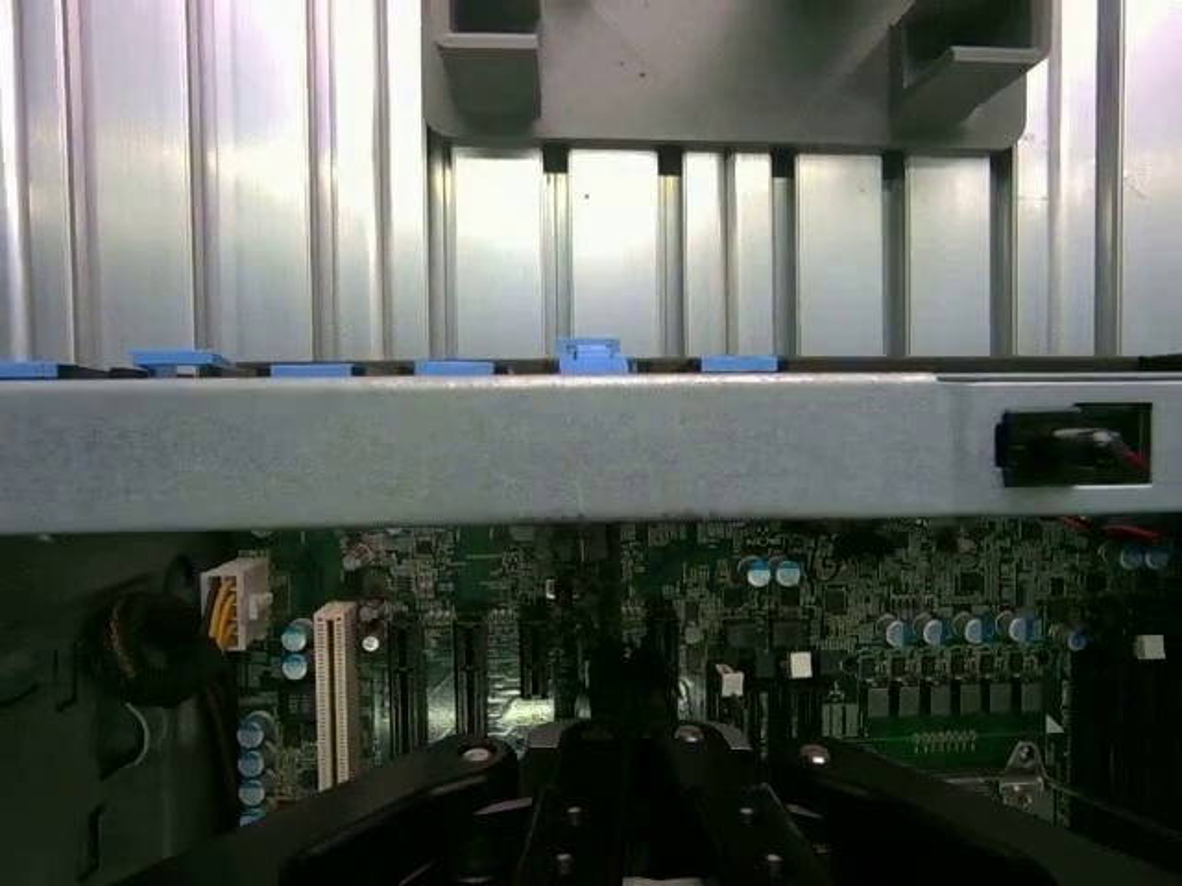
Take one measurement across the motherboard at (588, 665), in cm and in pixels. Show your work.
True size: about 27.2 cm
Opposite edges: (239, 676), (1079, 650)
Apparent size = sqrt((1079 - 239)^2 + (676 - 650)^2) = 840 px
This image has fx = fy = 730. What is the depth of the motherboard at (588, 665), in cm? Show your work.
Depth = focal length * true size / apparent size = 730 * 27.2 / 840 = 23.6 cm
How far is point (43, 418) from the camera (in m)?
0.08
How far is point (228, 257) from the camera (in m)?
0.24
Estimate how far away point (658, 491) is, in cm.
8.2
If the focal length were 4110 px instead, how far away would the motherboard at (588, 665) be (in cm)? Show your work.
Depth = focal length * true size / apparent size = 4110 * 27.2 / 840 = 133.1 cm
